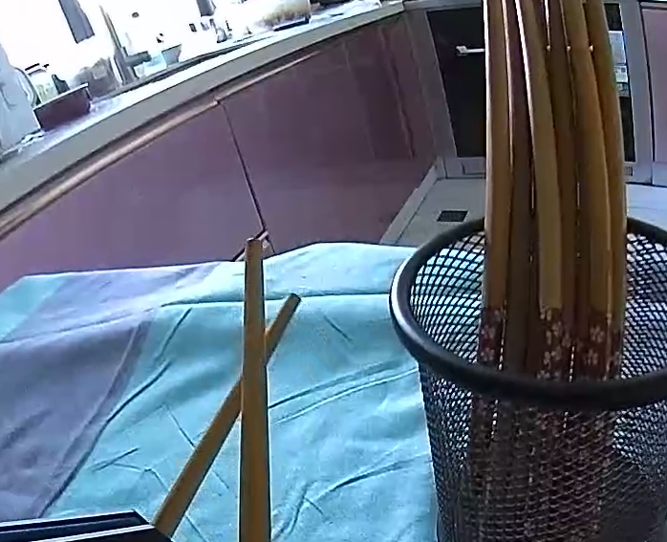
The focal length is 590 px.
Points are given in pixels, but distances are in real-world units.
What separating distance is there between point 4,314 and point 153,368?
0.241m

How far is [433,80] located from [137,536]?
2.452m

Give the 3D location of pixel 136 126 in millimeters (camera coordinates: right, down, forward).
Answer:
(-323, -261, 952)

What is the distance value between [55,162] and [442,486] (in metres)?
0.803

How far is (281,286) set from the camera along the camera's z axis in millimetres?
358

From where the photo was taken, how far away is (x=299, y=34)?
1.460 meters

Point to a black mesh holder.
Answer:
(559,438)

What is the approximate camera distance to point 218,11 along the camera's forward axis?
228.5 centimetres

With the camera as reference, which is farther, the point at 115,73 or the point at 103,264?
the point at 115,73

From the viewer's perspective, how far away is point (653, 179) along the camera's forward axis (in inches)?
85.46

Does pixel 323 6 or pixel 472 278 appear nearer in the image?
pixel 472 278

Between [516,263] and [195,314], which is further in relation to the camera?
[195,314]

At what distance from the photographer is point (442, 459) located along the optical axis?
0.158 m

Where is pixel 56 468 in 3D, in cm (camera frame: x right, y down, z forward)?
(-14.1, 9.7, 26.3)

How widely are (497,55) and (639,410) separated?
0.388 ft

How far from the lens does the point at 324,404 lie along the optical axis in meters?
0.271

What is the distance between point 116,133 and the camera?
0.907 metres

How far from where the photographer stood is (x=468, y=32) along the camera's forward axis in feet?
7.233
